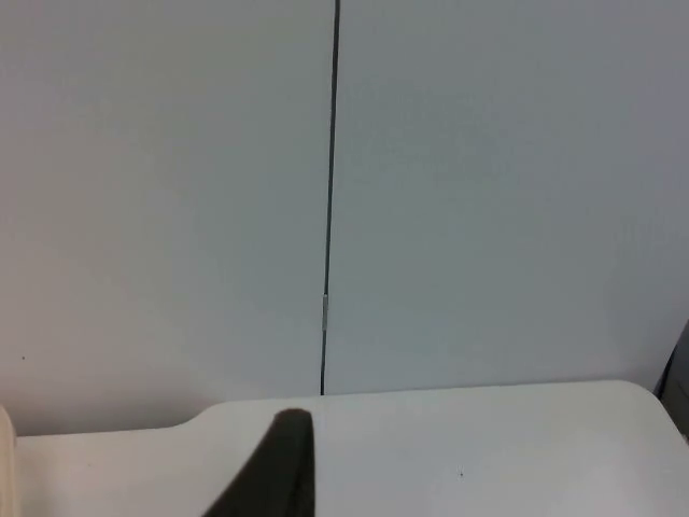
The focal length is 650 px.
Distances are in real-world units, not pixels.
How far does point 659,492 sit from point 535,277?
24.9 centimetres

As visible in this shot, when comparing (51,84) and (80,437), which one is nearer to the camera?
(51,84)

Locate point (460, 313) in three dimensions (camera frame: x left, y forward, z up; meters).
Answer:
(-0.123, 0.693, -0.039)

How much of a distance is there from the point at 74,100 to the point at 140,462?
1.186 feet

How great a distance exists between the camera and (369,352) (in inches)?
28.06

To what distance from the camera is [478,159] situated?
574 mm

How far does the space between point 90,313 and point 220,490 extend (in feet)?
0.69

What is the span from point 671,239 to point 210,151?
0.46 meters

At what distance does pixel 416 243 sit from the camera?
624 millimetres

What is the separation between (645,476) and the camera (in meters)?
0.68

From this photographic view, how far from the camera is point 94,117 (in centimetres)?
50.6

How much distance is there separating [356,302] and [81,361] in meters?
0.28

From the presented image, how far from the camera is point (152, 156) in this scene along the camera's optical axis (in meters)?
0.53

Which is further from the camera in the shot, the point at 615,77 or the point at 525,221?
the point at 525,221

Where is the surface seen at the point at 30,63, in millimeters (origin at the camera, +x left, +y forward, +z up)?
(223, 473, 153)

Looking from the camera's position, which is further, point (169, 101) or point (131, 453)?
point (131, 453)

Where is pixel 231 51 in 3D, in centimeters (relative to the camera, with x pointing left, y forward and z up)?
(8.2, 48.6, 16.7)

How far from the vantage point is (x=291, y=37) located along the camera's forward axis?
0.48 m

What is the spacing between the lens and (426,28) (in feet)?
1.62

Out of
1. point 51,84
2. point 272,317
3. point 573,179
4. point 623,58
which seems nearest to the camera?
point 51,84

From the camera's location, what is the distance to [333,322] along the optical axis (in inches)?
26.66

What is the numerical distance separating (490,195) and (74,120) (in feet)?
1.17

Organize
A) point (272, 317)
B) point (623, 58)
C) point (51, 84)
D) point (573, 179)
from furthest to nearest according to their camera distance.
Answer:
point (272, 317) > point (573, 179) > point (623, 58) > point (51, 84)
